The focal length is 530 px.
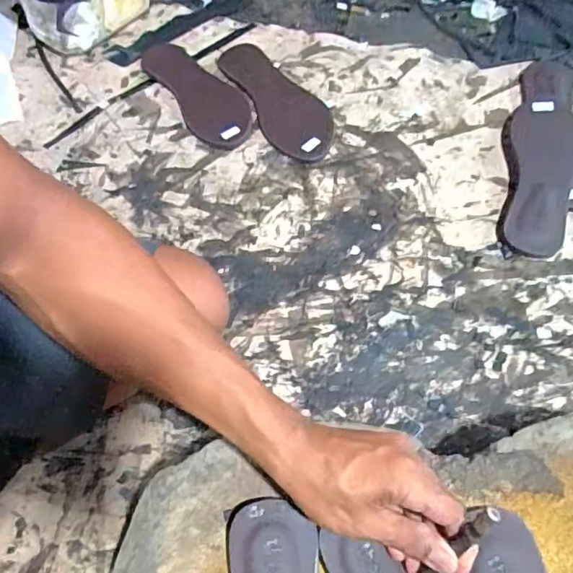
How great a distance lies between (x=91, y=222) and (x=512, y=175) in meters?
0.535

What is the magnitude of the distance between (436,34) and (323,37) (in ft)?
0.556

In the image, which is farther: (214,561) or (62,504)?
(62,504)

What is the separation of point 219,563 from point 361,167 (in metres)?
0.477

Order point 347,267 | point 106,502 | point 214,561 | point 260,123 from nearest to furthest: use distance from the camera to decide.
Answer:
point 214,561
point 106,502
point 347,267
point 260,123

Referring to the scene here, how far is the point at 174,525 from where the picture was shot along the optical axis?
16.18 inches

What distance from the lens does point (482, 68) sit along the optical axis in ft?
2.437

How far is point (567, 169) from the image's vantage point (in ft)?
2.119

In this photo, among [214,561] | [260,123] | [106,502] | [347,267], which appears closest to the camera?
[214,561]

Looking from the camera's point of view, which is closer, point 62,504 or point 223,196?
point 62,504

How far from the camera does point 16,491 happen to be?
50.0 cm

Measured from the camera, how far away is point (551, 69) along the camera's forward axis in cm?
73.4

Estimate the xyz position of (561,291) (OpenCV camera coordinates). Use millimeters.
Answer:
(291, 6, 566)

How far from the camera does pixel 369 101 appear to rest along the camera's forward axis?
733mm

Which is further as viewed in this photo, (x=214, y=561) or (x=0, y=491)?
(x=0, y=491)

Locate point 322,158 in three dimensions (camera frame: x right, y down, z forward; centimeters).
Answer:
(4.6, -16.3, 68.2)

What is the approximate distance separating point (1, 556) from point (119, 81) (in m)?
0.620

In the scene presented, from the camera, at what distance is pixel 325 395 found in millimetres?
534

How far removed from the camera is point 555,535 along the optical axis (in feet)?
1.290

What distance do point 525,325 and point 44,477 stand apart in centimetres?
50.0

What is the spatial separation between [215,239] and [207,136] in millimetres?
171

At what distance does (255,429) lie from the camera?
348 millimetres

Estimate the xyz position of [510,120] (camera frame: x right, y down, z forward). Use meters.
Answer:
(0.288, -0.214, 0.688)
